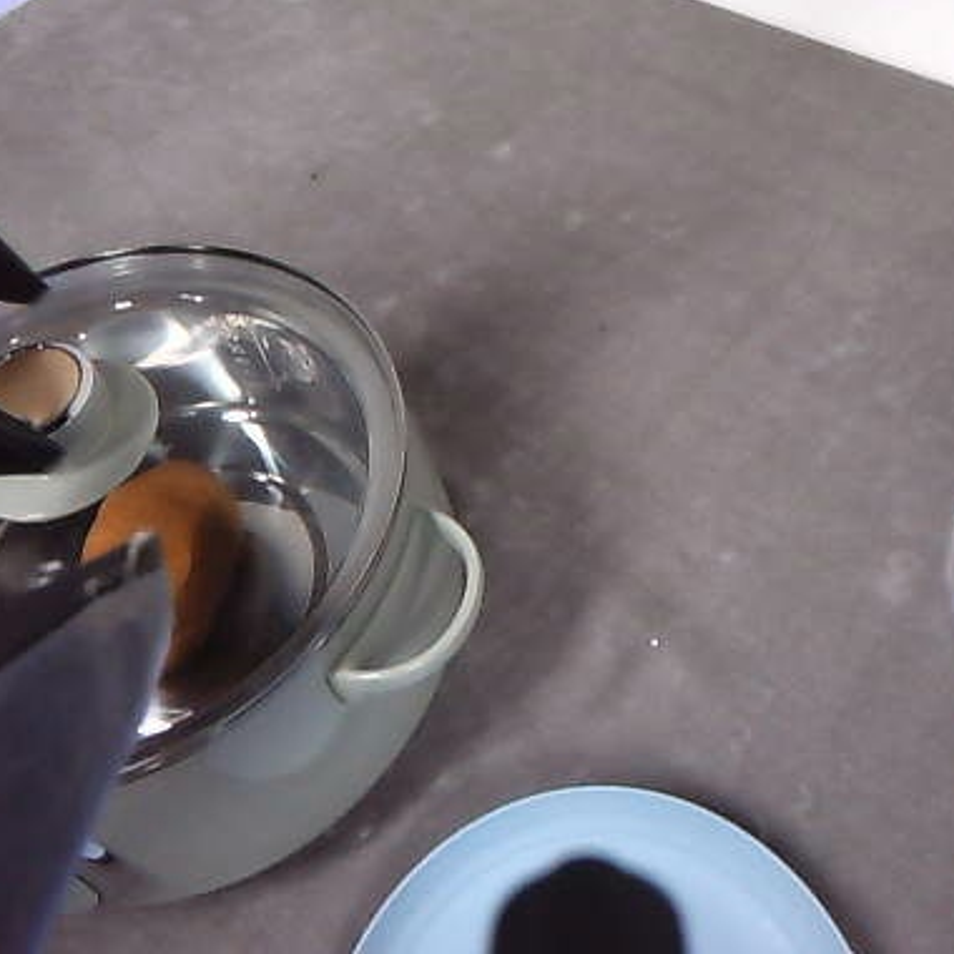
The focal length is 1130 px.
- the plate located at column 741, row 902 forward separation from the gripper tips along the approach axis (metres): 0.211
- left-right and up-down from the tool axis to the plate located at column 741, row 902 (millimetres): right 66 and down 281
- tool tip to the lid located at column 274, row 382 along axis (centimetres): 35.4
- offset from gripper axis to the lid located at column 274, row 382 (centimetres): left 13.2 and down 12.6
